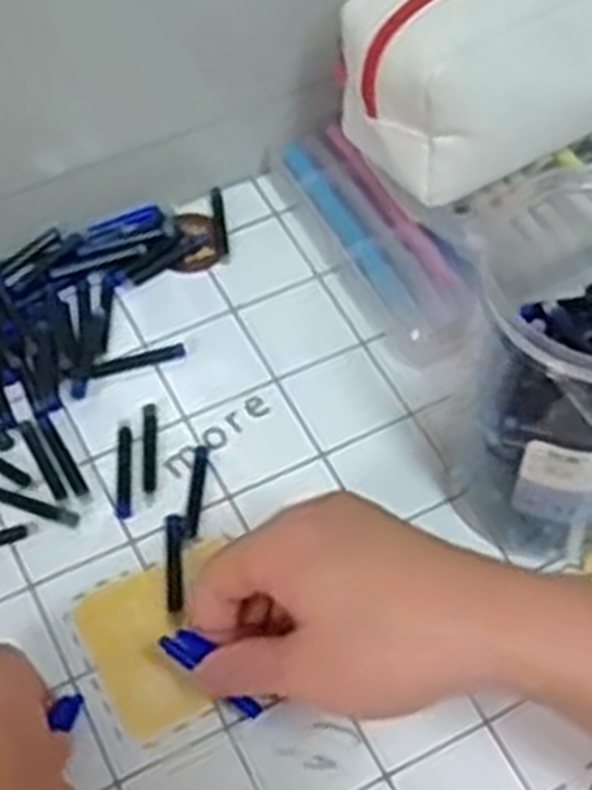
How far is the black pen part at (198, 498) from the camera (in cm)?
55.9
